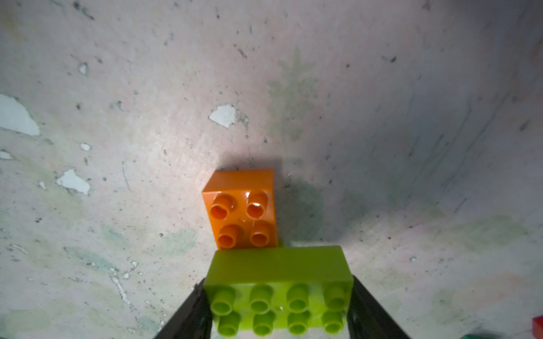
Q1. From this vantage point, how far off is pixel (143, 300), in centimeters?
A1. In this image, the depth of pixel (143, 300) is roughly 15.5cm.

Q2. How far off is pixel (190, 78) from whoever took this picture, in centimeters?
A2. Pixel (190, 78) is at a depth of 8.4cm.

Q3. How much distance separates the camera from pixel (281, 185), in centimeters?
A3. The estimated depth of pixel (281, 185) from the camera is 10.6cm.

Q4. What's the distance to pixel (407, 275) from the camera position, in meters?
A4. The depth of pixel (407, 275) is 0.136m.

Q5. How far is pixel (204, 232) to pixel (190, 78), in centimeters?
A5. The actual distance between pixel (204, 232) and pixel (190, 78) is close to 8.4cm.

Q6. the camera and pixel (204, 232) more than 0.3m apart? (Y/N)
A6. N.

